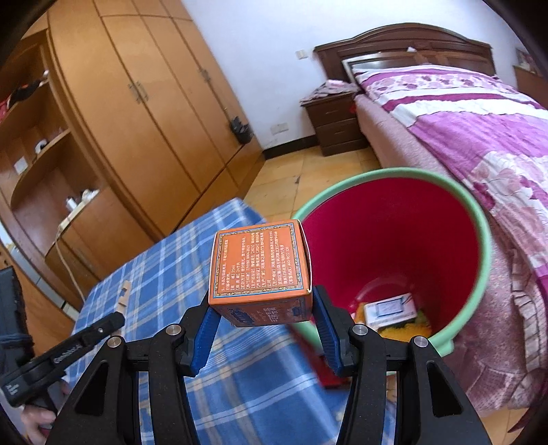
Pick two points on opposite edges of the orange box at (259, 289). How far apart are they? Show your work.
Physical span ≈ 5.6 cm
Edges: (254, 225), (263, 325)
Apparent span = √((263 - 254)² + (325 - 225)²) = 100 px
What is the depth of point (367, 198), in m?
0.284
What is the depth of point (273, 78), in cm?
161.2
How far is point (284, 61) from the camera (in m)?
1.475
